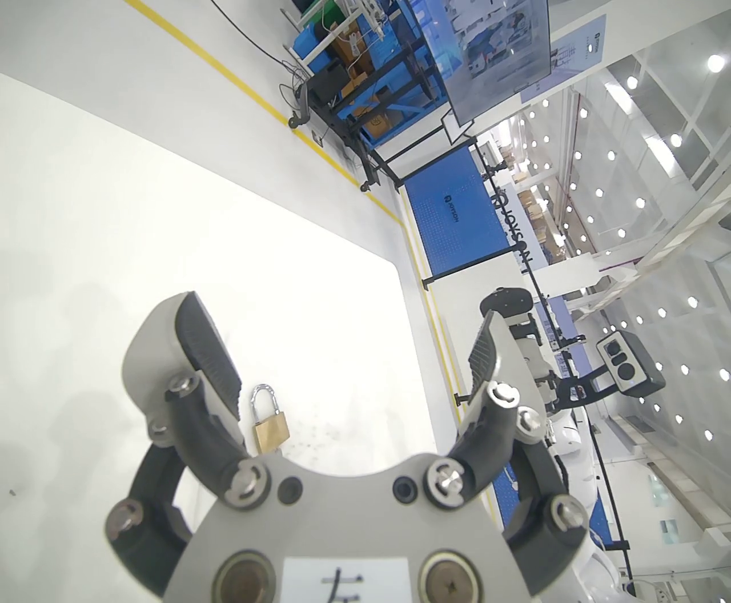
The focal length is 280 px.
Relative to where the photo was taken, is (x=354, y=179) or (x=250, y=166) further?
(x=354, y=179)

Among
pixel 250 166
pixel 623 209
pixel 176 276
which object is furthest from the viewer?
pixel 623 209

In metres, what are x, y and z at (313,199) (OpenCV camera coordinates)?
(-0.306, -0.744, 1.962)

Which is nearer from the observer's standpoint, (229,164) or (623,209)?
(229,164)

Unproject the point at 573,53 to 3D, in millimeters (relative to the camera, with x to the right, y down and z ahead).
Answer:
(2105, -2397, 2364)

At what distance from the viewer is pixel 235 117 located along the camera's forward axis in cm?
152.9

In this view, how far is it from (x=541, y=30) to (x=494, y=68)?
370 millimetres

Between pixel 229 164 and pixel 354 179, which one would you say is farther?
pixel 354 179

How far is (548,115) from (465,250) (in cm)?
436.8

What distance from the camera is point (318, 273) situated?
1.668ft

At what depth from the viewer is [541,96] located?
2851 millimetres

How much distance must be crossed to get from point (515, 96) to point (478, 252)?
5.563ft

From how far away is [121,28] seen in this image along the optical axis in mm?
1079

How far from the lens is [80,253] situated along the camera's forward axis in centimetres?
22.4

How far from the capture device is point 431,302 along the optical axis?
3.36 m

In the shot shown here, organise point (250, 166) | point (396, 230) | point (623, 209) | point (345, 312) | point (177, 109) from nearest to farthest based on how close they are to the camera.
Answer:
point (345, 312), point (177, 109), point (250, 166), point (396, 230), point (623, 209)

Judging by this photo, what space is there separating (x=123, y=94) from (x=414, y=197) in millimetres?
3192

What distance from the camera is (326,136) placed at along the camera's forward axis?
95.59 inches

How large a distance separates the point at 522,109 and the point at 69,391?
418.8 centimetres

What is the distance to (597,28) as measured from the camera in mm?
2104

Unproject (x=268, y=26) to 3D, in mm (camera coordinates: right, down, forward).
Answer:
(-745, -2354, 2178)

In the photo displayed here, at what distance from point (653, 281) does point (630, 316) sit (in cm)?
96.6

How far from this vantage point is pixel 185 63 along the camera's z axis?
133.9 cm
